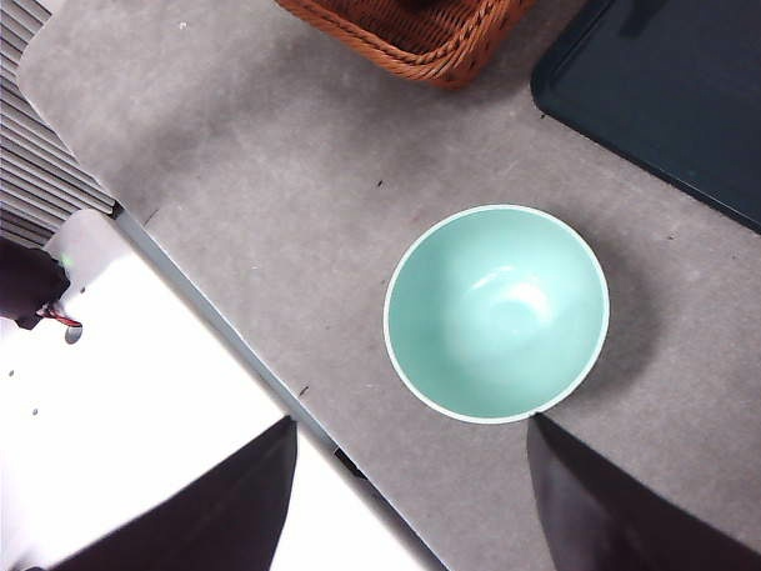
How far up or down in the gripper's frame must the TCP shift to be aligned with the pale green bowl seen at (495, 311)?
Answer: down 6.3 cm
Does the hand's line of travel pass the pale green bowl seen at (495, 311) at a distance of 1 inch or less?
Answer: no
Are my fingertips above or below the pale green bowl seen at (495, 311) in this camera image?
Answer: below
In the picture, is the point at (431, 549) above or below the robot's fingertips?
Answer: below
